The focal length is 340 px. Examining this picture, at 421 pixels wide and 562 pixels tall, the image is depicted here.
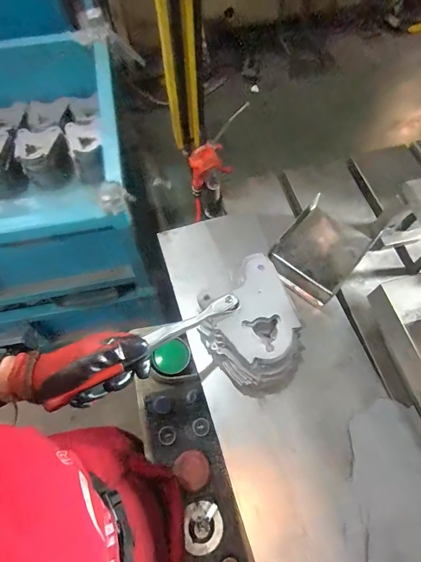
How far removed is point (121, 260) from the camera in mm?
945

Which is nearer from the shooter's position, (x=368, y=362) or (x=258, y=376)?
(x=258, y=376)

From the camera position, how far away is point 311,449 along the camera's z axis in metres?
0.503

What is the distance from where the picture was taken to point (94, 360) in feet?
1.173

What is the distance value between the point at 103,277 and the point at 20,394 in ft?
2.228

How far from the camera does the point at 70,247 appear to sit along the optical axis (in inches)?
33.06

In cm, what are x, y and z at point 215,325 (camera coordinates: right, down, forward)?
(0.6, 6.1, 46.5)

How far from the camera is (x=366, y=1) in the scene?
214.5 centimetres

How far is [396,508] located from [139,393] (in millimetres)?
419

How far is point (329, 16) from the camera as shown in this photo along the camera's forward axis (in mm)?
2183

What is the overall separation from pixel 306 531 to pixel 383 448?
158 millimetres

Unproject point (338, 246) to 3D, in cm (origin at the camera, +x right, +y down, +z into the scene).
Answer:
(22.7, -6.1, 59.7)

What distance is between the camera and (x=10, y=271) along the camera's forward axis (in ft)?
2.908

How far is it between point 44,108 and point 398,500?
4.250 feet

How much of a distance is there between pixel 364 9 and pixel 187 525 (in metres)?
2.894

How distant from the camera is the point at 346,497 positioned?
0.469 metres

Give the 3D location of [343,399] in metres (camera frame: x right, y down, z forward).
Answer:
(0.208, 0.185, 0.524)

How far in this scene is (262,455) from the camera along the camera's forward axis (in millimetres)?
510

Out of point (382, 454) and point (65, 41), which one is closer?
point (382, 454)

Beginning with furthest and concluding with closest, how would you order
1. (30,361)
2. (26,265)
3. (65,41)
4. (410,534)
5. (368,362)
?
1. (65,41)
2. (26,265)
3. (368,362)
4. (410,534)
5. (30,361)

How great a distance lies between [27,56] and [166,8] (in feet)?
2.639

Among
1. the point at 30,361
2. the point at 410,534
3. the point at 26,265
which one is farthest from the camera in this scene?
the point at 26,265

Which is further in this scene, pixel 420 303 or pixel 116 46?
pixel 116 46
